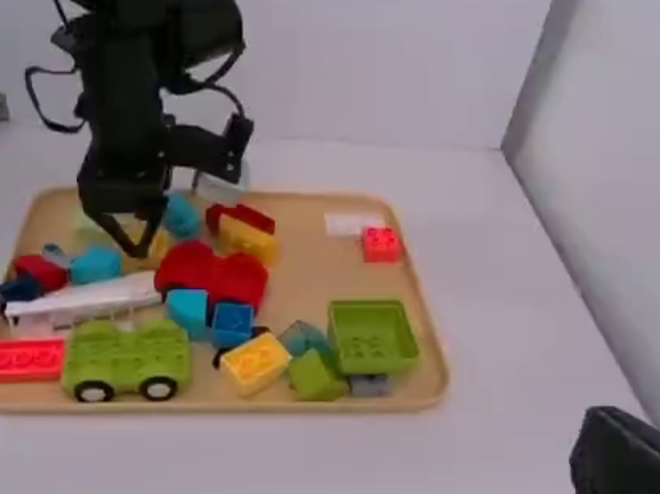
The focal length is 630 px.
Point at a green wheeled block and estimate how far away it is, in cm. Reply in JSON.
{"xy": [128, 357], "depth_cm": 48.4}
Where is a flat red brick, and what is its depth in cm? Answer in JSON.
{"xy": [21, 360], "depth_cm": 48.9}
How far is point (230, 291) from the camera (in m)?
0.54
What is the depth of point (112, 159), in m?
0.48
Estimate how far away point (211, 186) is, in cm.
52.5
